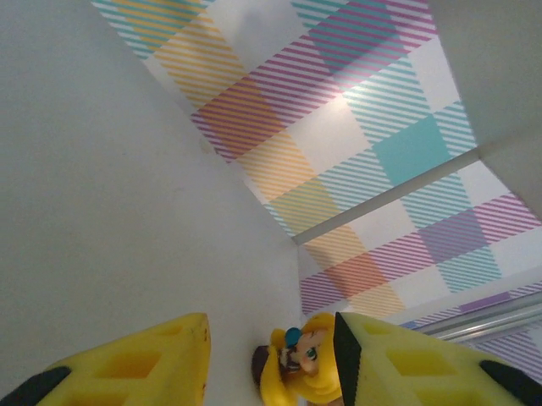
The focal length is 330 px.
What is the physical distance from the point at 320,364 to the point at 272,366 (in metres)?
0.027

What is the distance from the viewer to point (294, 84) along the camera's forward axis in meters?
0.428

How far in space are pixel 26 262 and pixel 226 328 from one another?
0.096 meters

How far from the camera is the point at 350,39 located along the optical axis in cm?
39.5

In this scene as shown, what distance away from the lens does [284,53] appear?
40.9cm

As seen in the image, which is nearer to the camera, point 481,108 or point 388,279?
point 481,108

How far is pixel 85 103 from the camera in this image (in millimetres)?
151

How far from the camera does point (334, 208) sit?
528 mm

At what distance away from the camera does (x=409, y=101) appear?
430mm

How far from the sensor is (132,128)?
17.3 centimetres

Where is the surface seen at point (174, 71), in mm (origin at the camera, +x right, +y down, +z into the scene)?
(-119, -172, 429)

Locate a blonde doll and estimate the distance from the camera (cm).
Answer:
[301, 359], 16.0 cm

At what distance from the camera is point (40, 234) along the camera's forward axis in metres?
0.107

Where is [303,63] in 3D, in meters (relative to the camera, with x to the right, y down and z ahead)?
(0.046, -0.175, 0.413)

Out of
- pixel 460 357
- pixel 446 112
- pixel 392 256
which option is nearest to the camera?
pixel 460 357

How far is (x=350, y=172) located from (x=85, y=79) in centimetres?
39.4

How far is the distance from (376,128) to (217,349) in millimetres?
384

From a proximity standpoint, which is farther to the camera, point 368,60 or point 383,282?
point 383,282
